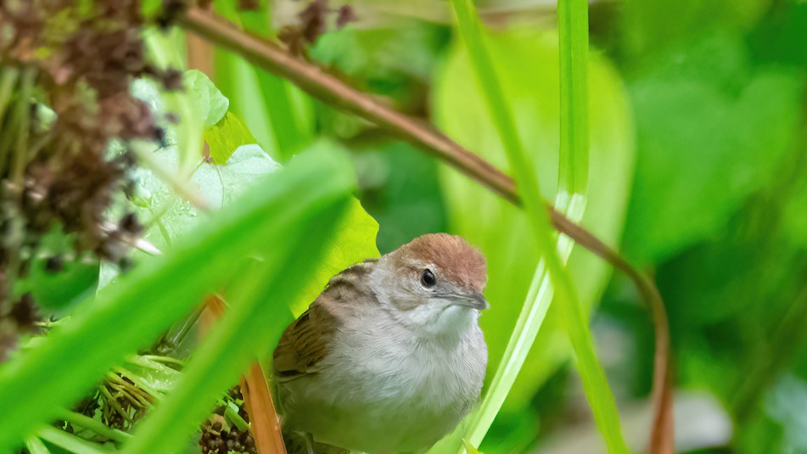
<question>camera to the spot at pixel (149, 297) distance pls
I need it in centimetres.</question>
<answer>From the lens, the spot at pixel (149, 297) is about 28.6 centimetres away.</answer>
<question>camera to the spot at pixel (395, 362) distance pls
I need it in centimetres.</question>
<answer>From the lens, the spot at pixel (395, 362) is about 63.6 centimetres away.</answer>
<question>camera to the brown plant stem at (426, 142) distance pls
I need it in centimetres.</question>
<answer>From the lens, the brown plant stem at (426, 142) is about 34.5 centimetres away.</answer>
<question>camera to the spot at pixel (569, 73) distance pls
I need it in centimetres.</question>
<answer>From the lens, the spot at pixel (569, 73) is about 46.1 centimetres away.</answer>
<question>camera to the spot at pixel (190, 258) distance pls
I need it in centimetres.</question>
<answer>From the lens, the spot at pixel (190, 258) is about 28.3 centimetres away.</answer>
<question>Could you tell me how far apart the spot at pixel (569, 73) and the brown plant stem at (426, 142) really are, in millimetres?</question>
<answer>The direct distance between the spot at pixel (569, 73) and the brown plant stem at (426, 142) works out to 129 millimetres.</answer>
